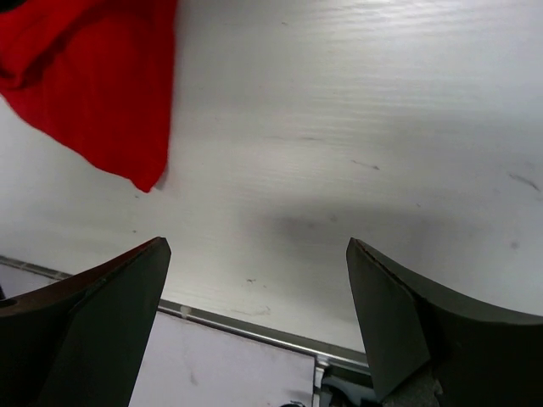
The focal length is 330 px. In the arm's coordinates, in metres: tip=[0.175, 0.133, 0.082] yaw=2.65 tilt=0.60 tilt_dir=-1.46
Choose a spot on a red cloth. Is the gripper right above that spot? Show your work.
Red cloth: at (87, 64)
Where the gripper would land: (303, 193)
Gap right in the image ≈ -0.155 m
Gap up in the image ≈ 0.076 m
Image right, in the arm's axes = (cos(yaw), sin(yaw)) = (cos(2.65), sin(2.65)) = (-0.882, 0.472)
Image up, in the arm's axes = (-sin(yaw), cos(yaw)) = (-0.472, -0.882)
Move = gap right × image right + gap up × image up = -0.155 × (-0.882, 0.472) + 0.076 × (-0.472, -0.882) = (0.101, -0.140) m
New position = tip + move = (0.175, 0.133) + (0.101, -0.140) = (0.276, -0.007) m
Distance to move = √(0.101² + (-0.140)²) = 0.173 m
Lined up (within 0.02 m)? 0.173 ≥ 0.02, so no
